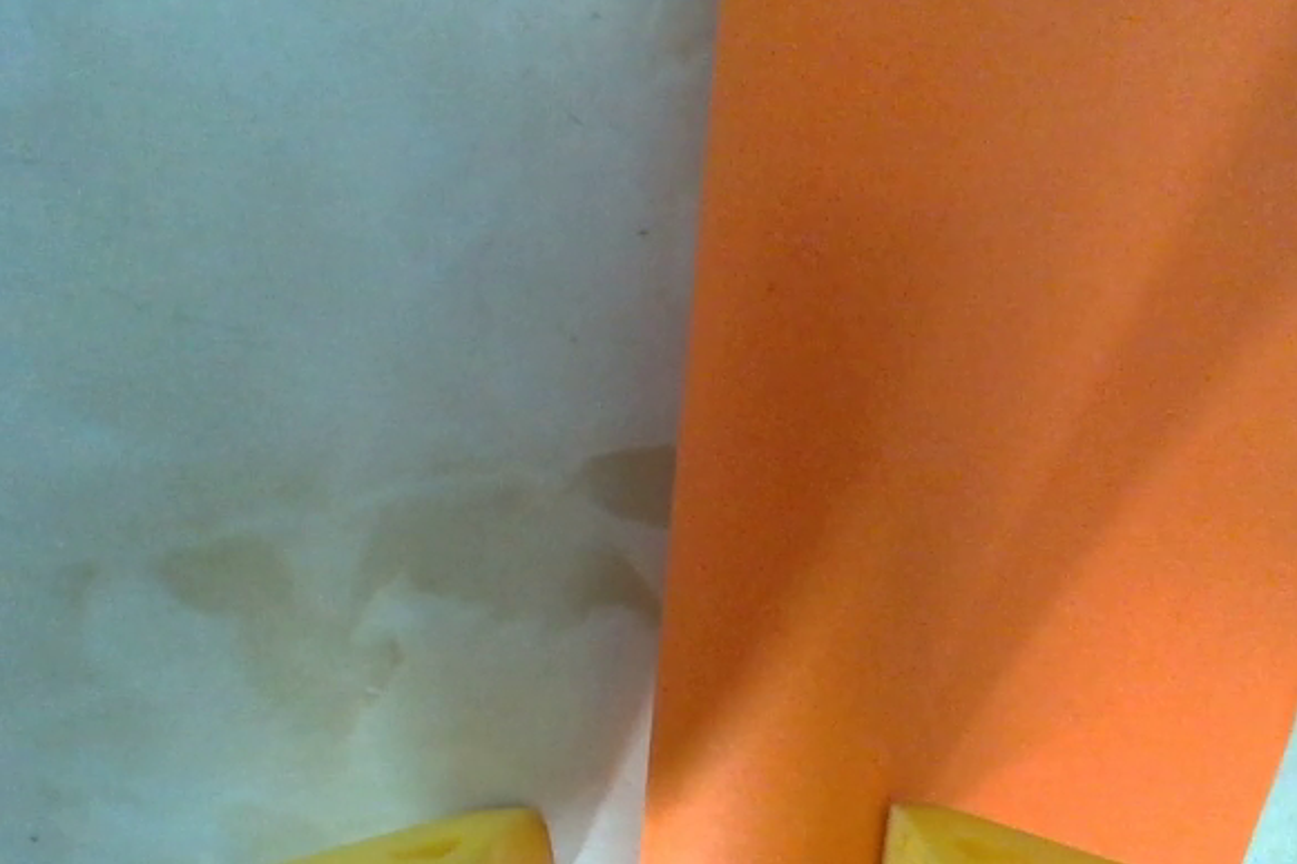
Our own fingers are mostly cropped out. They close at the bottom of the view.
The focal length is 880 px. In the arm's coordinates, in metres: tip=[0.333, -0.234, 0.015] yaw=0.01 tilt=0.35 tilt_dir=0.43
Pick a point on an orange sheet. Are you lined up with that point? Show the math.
Orange sheet: pixel (1061, 264)
Going straight down, the gripper lands at: (705, 843)
Offset right in the image ≈ 0.034 m
Offset up in the image ≈ 0.060 m
Image right, in the arm's axes = (cos(yaw), sin(yaw)) = (cos(0.01), sin(0.01)) = (1.000, 0.010)
Image up, in the arm's axes = (-sin(yaw), cos(yaw)) = (-0.010, 1.000)
Move = offset right × image right + offset up × image up = 0.034 × (1.000, 0.010) + 0.060 × (-0.010, 1.000) = (0.033, 0.060) m
Goal = tip + move = (0.333, -0.234) + (0.033, 0.060) = (0.366, -0.174) m
Length of the move = √(0.033² + 0.060²) = 0.068 m
Lined up (within 0.02 m)? 0.068 ≥ 0.02, so no
